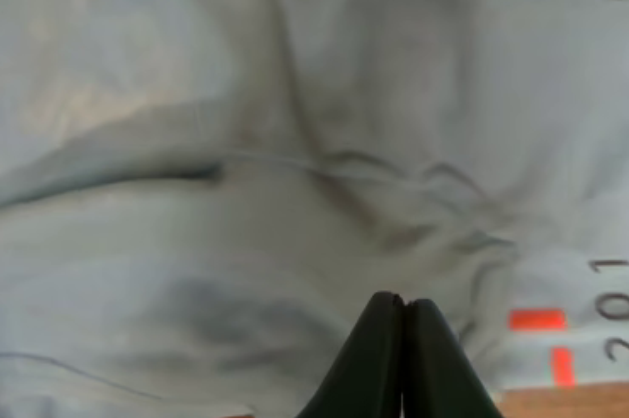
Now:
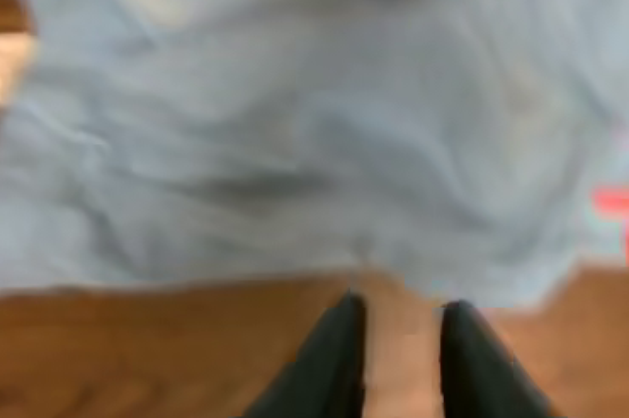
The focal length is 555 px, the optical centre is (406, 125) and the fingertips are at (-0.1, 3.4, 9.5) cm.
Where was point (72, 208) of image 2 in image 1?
out of view
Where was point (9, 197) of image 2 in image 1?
out of view
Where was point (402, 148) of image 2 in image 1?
[276, 305]
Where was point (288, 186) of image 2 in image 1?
[171, 356]
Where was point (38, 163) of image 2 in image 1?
out of view
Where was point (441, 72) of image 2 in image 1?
[299, 221]
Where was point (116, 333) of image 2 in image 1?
out of view
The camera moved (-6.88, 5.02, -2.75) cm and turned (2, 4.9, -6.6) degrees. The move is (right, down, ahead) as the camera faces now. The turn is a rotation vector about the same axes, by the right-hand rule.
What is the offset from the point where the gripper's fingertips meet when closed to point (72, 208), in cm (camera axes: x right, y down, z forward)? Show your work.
Same point in image 1: out of view, so can't triangulate
Depth ≈ 20.2 cm
Right of the camera = (x − centre x) × depth ÷ focal length = (72 − 406) × 20.2 ÷ 555 = -12.2 cm
Down from the camera = (y − centre y) × depth ÷ focal length = (208 − 125) × 20.2 ÷ 555 = 3.0 cm
From the fingertips = (right, down, depth) − fingertips = (-12.2, 3.0, 20.2) − (-0.1, 3.4, 9.5) = (-12.1, -0.4, 10.7) cm
Is that point where the fingertips would close? no
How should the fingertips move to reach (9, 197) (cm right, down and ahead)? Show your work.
Same point in image 1: out of view, so can't triangulate
Depth ≈ 19.2 cm
Right of the camera ≈ -13.9 cm
Down from the camera ≈ 2.5 cm
From the fingertips = (right, down, depth) − fingertips = (-13.9, 2.5, 19.2) − (-0.1, 3.4, 9.5) = (-13.8, -0.9, 9.7) cm
Is that point where the fingertips would close? no
